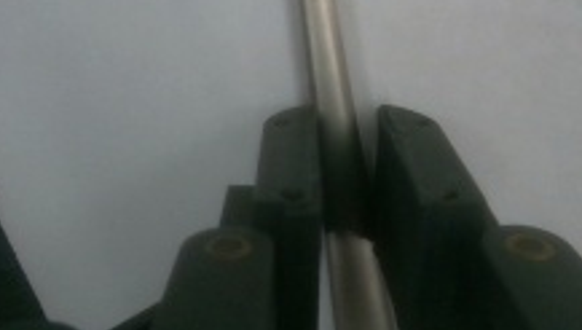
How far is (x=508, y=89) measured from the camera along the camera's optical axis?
0.358ft

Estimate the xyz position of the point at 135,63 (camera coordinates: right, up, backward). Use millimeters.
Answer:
(-29, 19, -107)

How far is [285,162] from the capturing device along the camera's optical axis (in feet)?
0.267

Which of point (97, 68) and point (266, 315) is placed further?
point (97, 68)

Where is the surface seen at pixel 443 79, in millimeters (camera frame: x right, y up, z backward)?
(29, 16, -108)

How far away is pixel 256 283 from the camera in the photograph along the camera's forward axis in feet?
0.209

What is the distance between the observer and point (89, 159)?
11.3 cm

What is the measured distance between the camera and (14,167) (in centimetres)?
11.3

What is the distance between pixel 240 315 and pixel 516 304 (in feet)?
0.092

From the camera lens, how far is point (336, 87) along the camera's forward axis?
103 mm

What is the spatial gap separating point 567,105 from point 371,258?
0.050m

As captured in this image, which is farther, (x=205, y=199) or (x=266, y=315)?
(x=205, y=199)

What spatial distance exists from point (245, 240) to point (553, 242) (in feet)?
0.120

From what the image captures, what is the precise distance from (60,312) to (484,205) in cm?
9.0

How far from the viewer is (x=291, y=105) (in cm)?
10.8

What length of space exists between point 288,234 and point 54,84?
0.062 meters

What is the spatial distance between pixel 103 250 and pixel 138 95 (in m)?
0.033

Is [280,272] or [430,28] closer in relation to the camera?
[280,272]

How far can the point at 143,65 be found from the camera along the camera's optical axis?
4.23 inches

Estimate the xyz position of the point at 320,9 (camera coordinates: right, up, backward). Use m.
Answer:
(0.005, 0.028, -0.103)

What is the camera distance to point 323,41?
0.343 feet
